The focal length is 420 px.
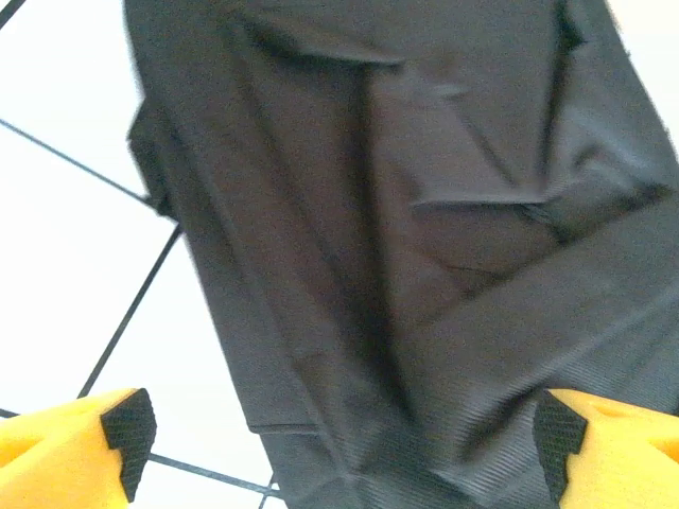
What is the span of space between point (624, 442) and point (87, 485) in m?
0.091

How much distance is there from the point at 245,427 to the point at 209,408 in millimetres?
21

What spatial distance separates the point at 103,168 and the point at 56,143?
0.020 meters

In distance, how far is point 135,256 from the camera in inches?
7.46

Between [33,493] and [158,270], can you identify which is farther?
[158,270]

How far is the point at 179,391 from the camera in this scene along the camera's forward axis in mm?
195

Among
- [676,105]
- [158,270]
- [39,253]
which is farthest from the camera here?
[676,105]

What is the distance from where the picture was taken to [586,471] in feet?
0.252

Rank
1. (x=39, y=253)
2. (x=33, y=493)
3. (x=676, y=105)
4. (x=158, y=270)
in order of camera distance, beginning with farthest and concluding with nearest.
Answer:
(x=676, y=105) > (x=158, y=270) > (x=39, y=253) > (x=33, y=493)

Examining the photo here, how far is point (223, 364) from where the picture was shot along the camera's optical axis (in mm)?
205

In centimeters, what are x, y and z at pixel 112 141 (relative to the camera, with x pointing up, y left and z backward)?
(5.2, 10.2, -18.9)

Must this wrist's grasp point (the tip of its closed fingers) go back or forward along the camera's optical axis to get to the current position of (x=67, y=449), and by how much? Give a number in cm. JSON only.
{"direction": "back", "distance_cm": 2.6}

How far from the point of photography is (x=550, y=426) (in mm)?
89

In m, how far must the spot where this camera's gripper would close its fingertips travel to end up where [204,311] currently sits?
0.128

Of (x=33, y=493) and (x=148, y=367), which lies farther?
(x=148, y=367)

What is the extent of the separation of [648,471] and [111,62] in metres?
0.232

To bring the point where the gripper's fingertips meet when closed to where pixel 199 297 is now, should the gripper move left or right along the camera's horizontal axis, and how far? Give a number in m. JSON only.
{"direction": "left", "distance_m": 0.068}

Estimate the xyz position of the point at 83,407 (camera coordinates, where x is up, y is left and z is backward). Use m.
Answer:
(-0.030, 0.050, -0.082)

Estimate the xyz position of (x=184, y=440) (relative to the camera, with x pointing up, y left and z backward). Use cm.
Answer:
(-8.5, 7.1, -19.4)

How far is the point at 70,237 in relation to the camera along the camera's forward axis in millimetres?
178

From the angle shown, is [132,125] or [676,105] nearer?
[132,125]

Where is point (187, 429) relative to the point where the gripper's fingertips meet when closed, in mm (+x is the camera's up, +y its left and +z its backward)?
(-47, 72, -101)

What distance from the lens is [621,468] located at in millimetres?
68

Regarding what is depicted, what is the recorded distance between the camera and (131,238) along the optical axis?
189 mm

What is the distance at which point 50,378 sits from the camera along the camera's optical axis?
170 millimetres

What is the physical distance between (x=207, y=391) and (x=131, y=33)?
166 mm

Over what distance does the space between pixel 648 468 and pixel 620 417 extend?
15mm
